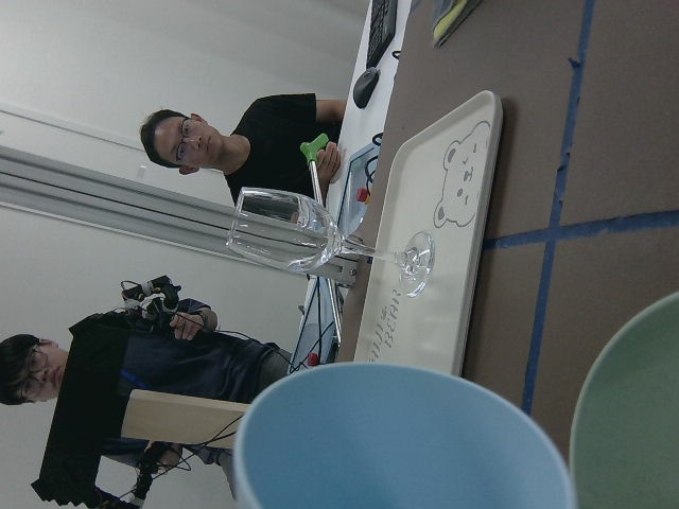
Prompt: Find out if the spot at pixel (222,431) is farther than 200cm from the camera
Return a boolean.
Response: false

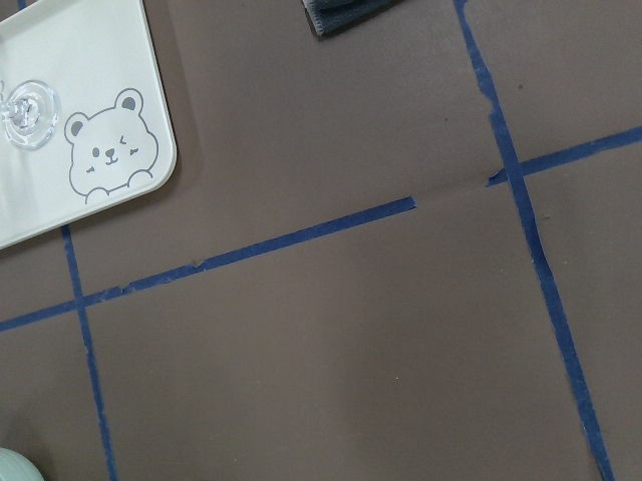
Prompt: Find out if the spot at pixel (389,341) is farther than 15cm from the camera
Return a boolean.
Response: true

